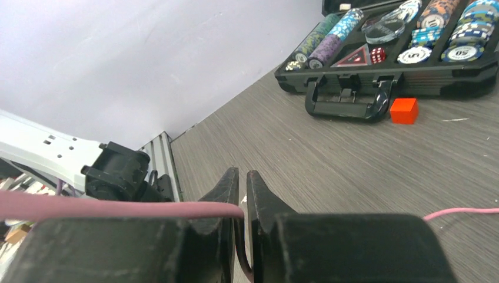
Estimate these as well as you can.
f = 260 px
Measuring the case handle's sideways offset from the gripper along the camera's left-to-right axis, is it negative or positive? positive
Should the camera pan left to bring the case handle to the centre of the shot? no
